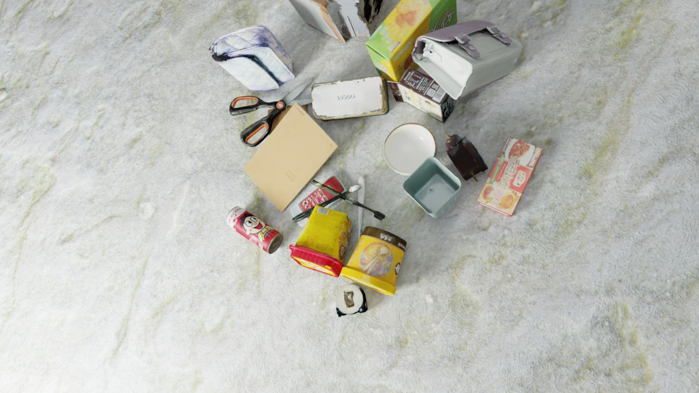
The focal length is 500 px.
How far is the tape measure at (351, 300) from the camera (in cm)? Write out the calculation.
Endpoints: (351, 283), (351, 314)
Real size ≈ 6.6 cm
Size in the image = 314 − 283 = 31 px
Distance = focal length × real size ÷ size in the image = 500 × 6.6 ÷ 31 = 106.5 cm
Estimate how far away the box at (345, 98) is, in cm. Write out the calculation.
Endpoints: (311, 103), (387, 95)
Real size ≈ 17.4 cm
Size in the image = √((387 − 311)² + (103 − 95)²) = 76 px
Distance = focal length × real size ÷ size in the image = 500 × 17.4 ÷ 76 = 114.5 cm
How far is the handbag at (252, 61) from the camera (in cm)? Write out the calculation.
Endpoints: (233, 32), (277, 89)
Real size ≈ 16.5 cm
Size in the image = √((277 − 233)² + (89 − 32)²) = 72 px
Distance = focal length × real size ÷ size in the image = 500 × 16.5 ÷ 72 = 114.6 cm
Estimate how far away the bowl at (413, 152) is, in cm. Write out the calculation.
Endpoints: (386, 164), (429, 130)
Real size ≈ 11.7 cm
Size in the image = √((429 − 386)² + (164 − 130)²) = 55 px
Distance = focal length × real size ÷ size in the image = 500 × 11.7 ÷ 55 = 106.4 cm
